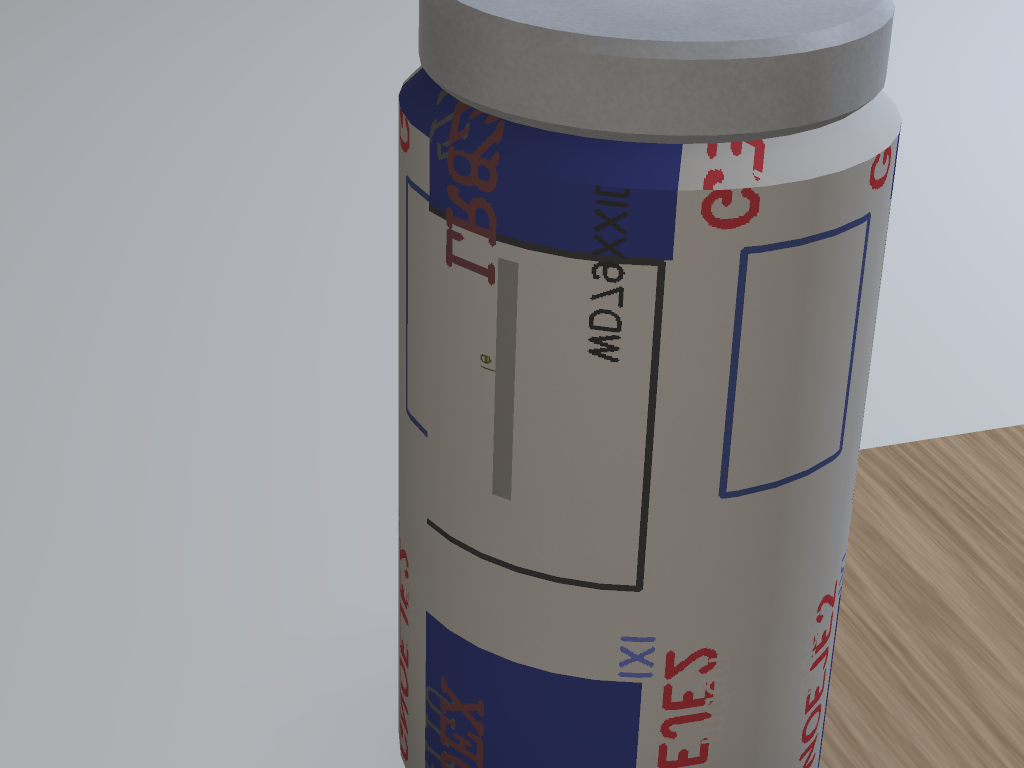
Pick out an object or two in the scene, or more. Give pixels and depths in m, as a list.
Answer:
- jar (633, 373): 0.274 m

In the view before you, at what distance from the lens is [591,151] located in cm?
26.4

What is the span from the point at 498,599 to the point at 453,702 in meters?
0.03

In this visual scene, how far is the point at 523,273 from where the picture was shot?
0.894 ft

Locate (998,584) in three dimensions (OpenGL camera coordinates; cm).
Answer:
(10.9, -4.5, -41.6)

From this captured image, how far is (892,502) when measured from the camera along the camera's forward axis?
44.7 cm

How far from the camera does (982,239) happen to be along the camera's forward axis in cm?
60.1

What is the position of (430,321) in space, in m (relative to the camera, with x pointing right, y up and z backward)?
(-0.013, 0.010, -0.291)

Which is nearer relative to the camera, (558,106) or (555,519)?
(558,106)

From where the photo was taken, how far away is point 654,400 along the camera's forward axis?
0.906 ft

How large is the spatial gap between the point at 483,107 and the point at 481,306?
30 millimetres

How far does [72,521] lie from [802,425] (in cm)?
20.7

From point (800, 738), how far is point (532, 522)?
0.230ft

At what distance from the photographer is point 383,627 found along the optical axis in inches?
15.57

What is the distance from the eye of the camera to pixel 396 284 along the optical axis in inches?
21.91

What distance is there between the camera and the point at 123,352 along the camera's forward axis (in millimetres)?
510

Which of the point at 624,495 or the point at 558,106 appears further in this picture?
the point at 624,495

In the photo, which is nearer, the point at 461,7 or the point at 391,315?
the point at 461,7
